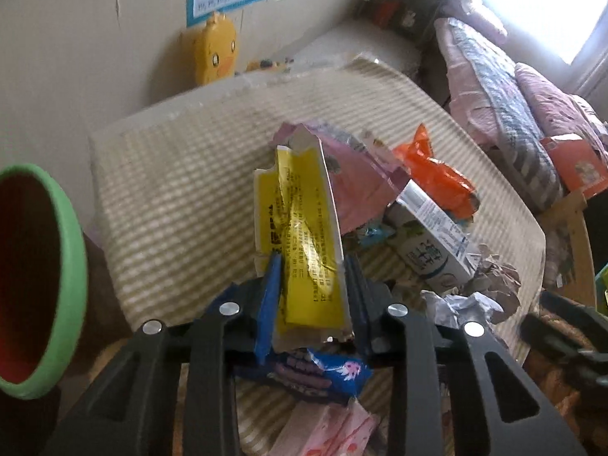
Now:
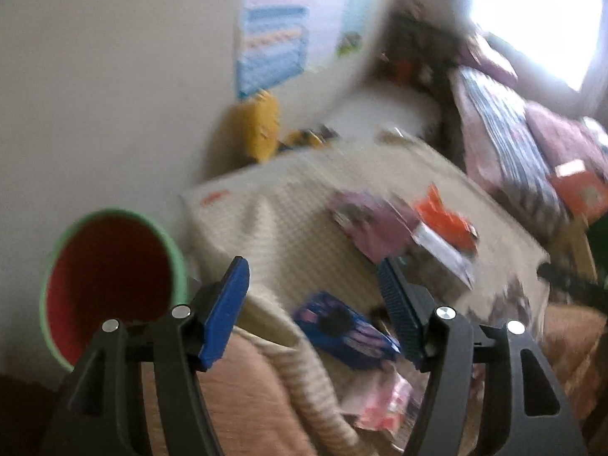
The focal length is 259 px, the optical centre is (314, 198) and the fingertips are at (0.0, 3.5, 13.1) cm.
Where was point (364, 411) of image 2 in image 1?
[304, 455]
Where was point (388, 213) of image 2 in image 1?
[359, 157]
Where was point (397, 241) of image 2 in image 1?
[372, 202]
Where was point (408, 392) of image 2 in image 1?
[368, 431]
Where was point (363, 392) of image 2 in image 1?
[305, 433]
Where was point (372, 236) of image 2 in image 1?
[334, 191]
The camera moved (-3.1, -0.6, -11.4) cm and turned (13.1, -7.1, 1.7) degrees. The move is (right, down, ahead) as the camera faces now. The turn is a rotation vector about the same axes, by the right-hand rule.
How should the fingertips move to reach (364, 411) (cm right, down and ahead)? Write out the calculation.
Same point in image 1: (304, 455)
Lens distortion: too large to triangulate
Depth by eye: about 18.2 cm
Right of the camera: about 4.8 cm
Down from the camera: about 20.5 cm
From the fingertips = (right, down, depth) - fingertips = (4.8, 20.5, 18.2) - (0.0, 3.5, 13.1) = (4.8, 17.0, 5.1) cm
Between the fingers? no
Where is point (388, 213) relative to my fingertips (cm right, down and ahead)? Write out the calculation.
Same point in image 1: (359, 157)
Lens distortion: small
With the camera's turn undone = (359, 157) rotated by (-13.1, 7.1, -1.7) degrees = (392, 215)
Shift in x = 392 - 388 = 4 px, too small to triangulate
Depth by eye: about 30.4 cm
Right of the camera: about 9.0 cm
Down from the camera: about 1.8 cm
From the fingertips = (right, down, depth) - fingertips = (9.0, 1.8, 30.4) - (0.0, 3.5, 13.1) = (9.0, -1.7, 17.3) cm
Between the fingers? no
